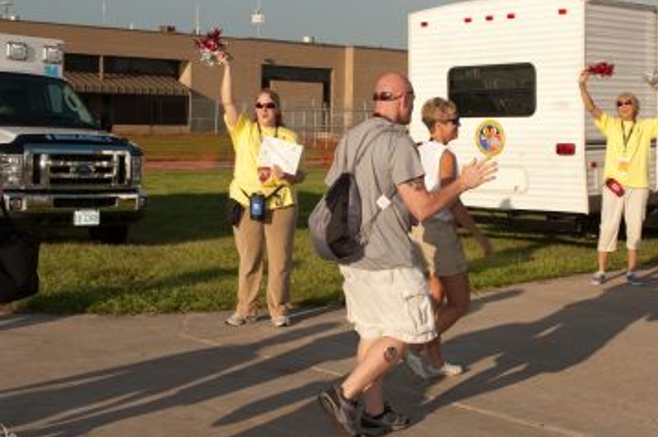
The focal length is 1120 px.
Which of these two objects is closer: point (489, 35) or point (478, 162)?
point (478, 162)

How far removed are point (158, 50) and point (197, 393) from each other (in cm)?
4847

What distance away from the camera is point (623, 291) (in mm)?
10643

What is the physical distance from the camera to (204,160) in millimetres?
38630

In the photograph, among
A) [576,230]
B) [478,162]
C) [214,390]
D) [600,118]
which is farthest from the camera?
[576,230]

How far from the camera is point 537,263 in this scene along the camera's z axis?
40.0ft

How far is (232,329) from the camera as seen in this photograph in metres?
8.68

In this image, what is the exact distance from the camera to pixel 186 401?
657 centimetres

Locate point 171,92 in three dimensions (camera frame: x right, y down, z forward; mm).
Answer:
(-7528, -6032, 53648)

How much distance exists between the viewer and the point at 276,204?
861 centimetres

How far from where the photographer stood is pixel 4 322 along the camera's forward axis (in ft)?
29.1

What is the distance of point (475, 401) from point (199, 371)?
1814 millimetres

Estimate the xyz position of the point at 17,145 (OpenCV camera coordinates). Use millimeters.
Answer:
(-3534, -824, 12709)

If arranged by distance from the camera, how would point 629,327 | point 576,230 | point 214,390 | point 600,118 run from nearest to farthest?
point 214,390, point 629,327, point 600,118, point 576,230

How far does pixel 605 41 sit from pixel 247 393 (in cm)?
772

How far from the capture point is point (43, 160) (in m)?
12.8

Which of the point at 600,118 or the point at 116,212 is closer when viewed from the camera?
the point at 600,118

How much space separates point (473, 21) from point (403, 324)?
9007mm

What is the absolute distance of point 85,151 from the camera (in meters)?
13.2

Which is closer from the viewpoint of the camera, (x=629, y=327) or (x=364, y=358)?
(x=364, y=358)

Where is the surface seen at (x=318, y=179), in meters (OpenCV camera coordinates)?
(-0.26, -1.00, 28.28)

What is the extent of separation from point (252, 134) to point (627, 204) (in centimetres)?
434

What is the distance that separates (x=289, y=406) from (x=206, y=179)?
22.6m
